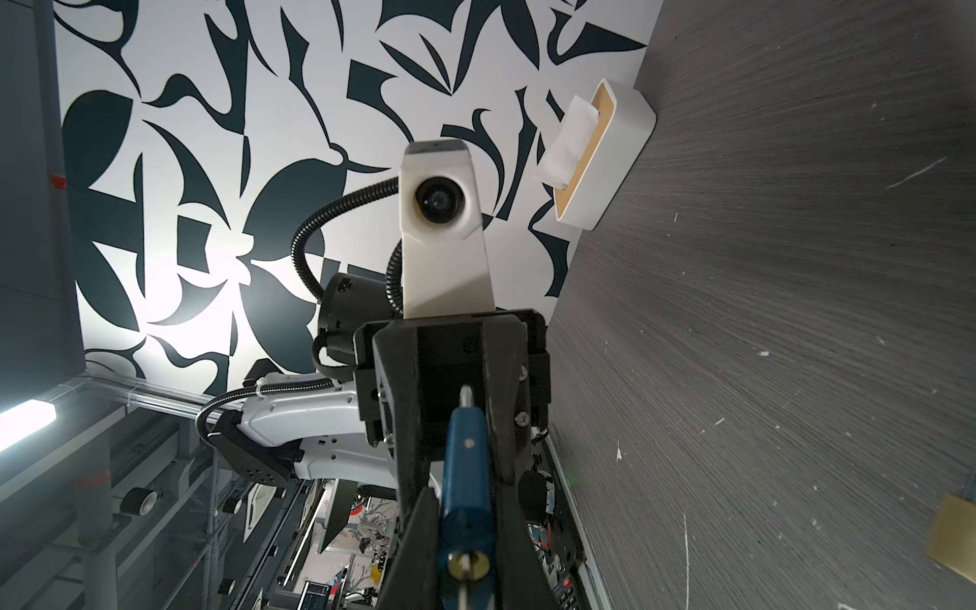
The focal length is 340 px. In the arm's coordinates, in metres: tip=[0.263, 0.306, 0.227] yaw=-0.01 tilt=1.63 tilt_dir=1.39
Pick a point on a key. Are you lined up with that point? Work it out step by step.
Key: at (464, 567)
Spot straight below the gripper: right of the picture
Error right in the picture ≈ 0.008 m, after correcting for the viewing angle (in raw pixels, the point is left of the landing spot)
Error up in the picture ≈ -0.024 m
Picture right, in the arm's axes = (cos(yaw), sin(yaw)) = (cos(-0.01), sin(-0.01)) = (1.000, -0.010)
Picture up, in the arm's axes = (-sin(yaw), cos(yaw)) = (0.010, 1.000)
Move = error right × picture right + error up × picture up = 0.008 × (1.000, -0.010) + (-0.024) × (0.010, 1.000) = (0.008, -0.024) m
Target = tip + move = (0.263, 0.306) + (0.008, -0.024) = (0.271, 0.282) m
Length of the move = √(0.008² + (-0.024)²) = 0.025 m
Lined up (within 0.02 m)? 0.025 ≥ 0.02, so no
